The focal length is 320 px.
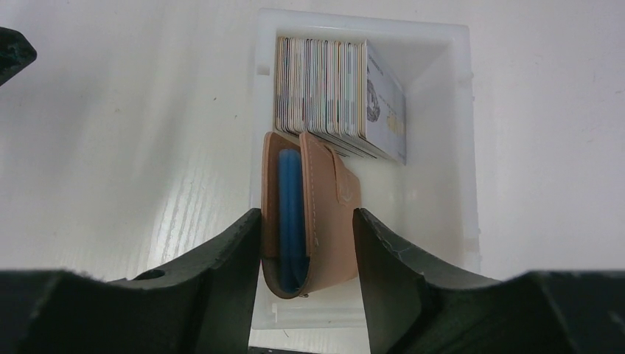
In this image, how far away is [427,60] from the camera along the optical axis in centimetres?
18.6

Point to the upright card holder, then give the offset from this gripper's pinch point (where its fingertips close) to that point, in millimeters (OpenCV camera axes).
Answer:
(328, 214), offset (10, 0, 1)

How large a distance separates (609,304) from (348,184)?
0.150 metres

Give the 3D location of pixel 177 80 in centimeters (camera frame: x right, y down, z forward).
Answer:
(-9.9, -7.3, 23.7)

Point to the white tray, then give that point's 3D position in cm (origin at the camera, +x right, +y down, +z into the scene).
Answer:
(449, 184), at (8.4, 0.3, 19.1)

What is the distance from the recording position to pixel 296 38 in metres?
0.172

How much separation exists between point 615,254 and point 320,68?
0.282 meters

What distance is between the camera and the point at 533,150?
26.0 cm

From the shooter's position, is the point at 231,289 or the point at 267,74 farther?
the point at 267,74

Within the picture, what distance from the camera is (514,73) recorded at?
0.266m

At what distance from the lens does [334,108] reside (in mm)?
171

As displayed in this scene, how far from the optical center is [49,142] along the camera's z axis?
8.77 inches

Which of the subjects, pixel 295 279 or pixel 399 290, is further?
pixel 295 279

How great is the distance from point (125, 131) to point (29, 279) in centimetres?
22.6

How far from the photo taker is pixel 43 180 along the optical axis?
220mm

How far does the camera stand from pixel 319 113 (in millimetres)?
170

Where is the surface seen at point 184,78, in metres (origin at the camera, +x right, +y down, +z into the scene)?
(-0.095, -0.075, 0.238)

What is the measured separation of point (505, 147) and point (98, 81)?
1.046ft

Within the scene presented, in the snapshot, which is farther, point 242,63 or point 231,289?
point 242,63
